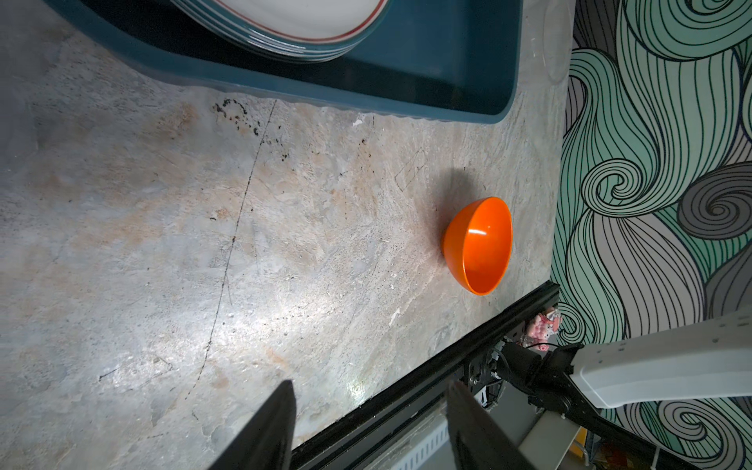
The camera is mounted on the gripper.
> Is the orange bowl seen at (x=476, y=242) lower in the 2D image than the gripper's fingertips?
no
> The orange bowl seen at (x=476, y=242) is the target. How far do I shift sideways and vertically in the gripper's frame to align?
15.2 centimeters to the right; 7.7 centimeters down
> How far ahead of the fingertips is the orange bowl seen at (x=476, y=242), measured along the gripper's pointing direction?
about 26.4 centimeters
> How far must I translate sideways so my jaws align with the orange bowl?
15.2 centimeters to the right
